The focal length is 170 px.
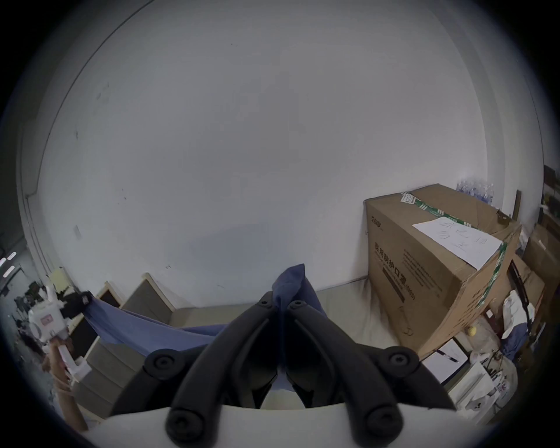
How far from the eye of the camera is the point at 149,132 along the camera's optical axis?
2.072 feet

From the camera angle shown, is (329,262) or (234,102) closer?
(234,102)

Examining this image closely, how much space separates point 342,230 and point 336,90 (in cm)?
70.9

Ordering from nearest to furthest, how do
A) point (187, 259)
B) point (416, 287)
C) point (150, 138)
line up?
point (416, 287)
point (150, 138)
point (187, 259)

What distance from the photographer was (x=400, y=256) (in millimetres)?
514

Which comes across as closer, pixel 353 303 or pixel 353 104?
pixel 353 104

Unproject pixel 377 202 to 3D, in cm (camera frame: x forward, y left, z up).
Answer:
(71.6, -47.4, 10.7)

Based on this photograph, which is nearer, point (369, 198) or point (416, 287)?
point (416, 287)

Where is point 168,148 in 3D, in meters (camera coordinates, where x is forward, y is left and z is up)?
(0.676, 0.575, 0.390)

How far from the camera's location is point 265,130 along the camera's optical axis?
66.2 cm

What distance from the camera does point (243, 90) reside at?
58.6 cm

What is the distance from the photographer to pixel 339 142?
26.53 inches

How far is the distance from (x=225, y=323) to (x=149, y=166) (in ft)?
3.40

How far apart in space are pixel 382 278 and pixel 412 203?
0.40 meters

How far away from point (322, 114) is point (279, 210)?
49.9cm

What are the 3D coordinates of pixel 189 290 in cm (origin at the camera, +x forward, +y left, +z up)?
(102.3, 65.2, -48.1)

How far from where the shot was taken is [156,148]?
0.67 m

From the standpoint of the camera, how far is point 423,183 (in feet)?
2.31

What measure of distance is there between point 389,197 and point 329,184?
333mm

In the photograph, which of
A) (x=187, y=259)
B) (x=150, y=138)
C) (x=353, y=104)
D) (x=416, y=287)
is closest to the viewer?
(x=416, y=287)

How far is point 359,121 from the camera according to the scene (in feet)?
2.05

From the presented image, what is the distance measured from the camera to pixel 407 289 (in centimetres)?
47.5

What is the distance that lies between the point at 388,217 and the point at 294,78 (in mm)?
728
